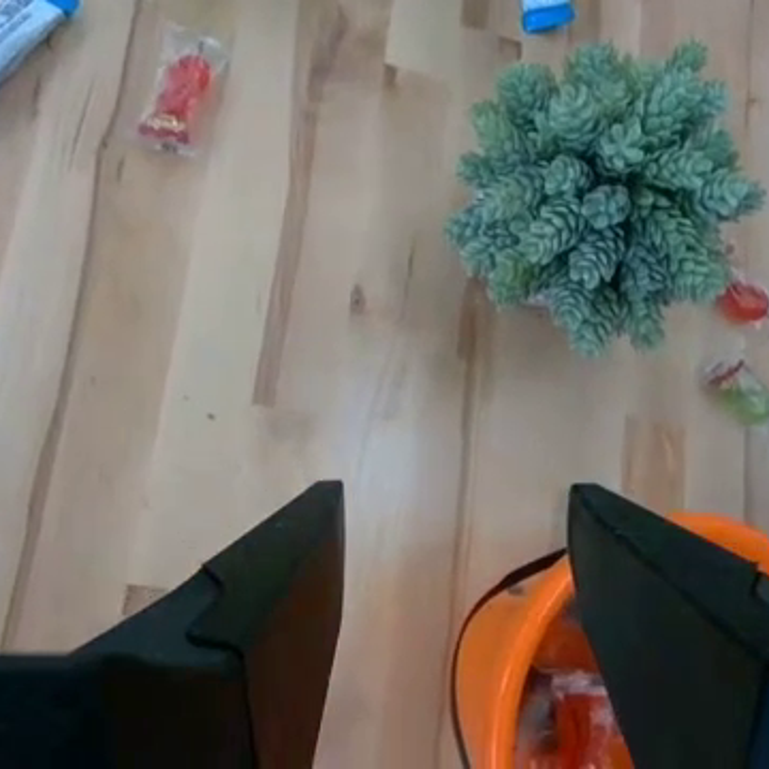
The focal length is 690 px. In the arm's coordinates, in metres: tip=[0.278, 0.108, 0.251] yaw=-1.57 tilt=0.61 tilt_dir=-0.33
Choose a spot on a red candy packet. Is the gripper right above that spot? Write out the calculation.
Red candy packet: pixel (193, 54)
Spot straight below the gripper: (307, 540)
Error right in the image ≈ -0.074 m
Error up in the image ≈ 0.266 m
Image right, in the arm's axes = (cos(yaw), sin(yaw)) = (cos(-1.57), sin(-1.57)) = (0.001, -1.000)
Image up, in the arm's axes = (-sin(yaw), cos(yaw)) = (1.000, 0.001)
Move = error right · image right + error up · image up = -0.074 · (0.001, -1.000) + 0.266 · (1.000, 0.001) = (0.266, 0.074) m
New position = tip + move = (0.278, 0.108) + (0.266, 0.074) = (0.544, 0.182) m
Distance to move = √(0.266² + 0.074²) = 0.276 m
Lined up (within 0.02 m)? 0.276 ≥ 0.02, so no
